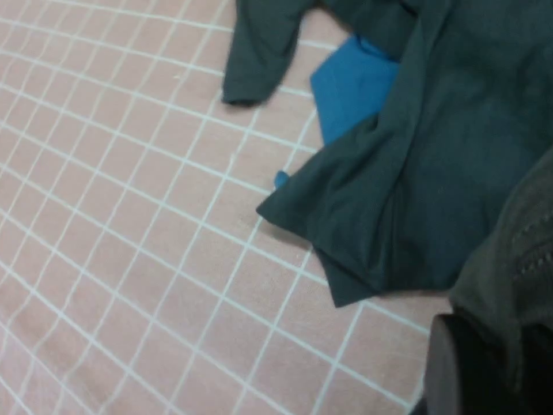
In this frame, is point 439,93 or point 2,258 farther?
point 2,258

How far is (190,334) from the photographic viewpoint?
365mm

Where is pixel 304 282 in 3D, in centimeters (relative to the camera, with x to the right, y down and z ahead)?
(1.8, 4.7, 32.9)

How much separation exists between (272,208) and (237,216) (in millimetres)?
52

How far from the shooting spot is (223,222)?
38.3cm

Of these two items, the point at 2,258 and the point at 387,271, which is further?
the point at 2,258

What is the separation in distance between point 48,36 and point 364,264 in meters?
0.516

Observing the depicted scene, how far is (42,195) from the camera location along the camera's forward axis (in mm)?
523

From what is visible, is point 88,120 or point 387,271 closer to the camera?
point 387,271

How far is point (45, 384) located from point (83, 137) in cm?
22.9

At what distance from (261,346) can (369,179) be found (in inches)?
4.95

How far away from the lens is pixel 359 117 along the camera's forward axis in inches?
13.13

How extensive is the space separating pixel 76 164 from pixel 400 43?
32.7 cm

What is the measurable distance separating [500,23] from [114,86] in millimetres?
361

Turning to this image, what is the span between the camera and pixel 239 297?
0.352 metres

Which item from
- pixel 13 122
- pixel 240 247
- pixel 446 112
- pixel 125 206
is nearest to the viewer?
pixel 446 112

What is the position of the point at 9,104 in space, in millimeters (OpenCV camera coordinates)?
(-310, -119, 620)

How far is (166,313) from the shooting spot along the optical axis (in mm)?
384

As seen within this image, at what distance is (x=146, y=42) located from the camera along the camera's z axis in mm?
513

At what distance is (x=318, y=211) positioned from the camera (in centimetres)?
31.4

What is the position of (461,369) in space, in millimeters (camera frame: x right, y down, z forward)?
(31, 27, 86)

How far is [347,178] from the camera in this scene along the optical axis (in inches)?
12.14

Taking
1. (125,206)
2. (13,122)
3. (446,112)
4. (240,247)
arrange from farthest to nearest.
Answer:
(13,122) → (125,206) → (240,247) → (446,112)
